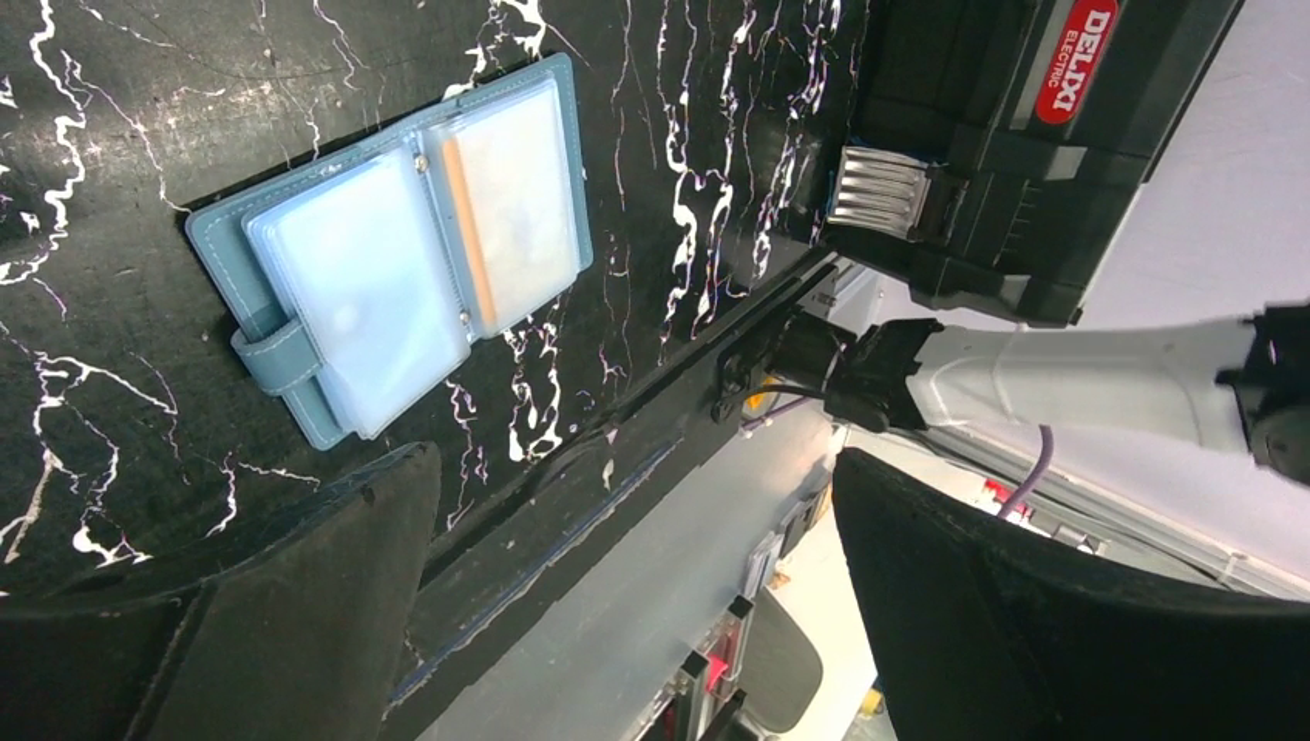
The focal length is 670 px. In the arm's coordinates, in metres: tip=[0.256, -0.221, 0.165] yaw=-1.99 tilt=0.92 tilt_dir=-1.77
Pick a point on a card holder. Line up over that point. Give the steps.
Card holder: at (379, 258)
Where the gripper would land: (312, 267)
Offset right in the image ≈ 0.023 m
Offset up in the image ≈ -0.008 m
Image right, in the arm's axes = (cos(yaw), sin(yaw)) = (cos(-1.99), sin(-1.99)) = (-0.407, -0.913)
Image up, in the arm's axes = (-sin(yaw), cos(yaw)) = (0.913, -0.407)
Move = offset right × image right + offset up × image up = 0.023 × (-0.407, -0.913) + (-0.008) × (0.913, -0.407) = (-0.017, -0.018) m
New position = tip + move = (0.256, -0.221) + (-0.017, -0.018) = (0.239, -0.239) m
Distance to move = √((-0.017)² + (-0.018)²) = 0.025 m
Already lined up (within 0.02 m)? 0.025 ≥ 0.02, so no
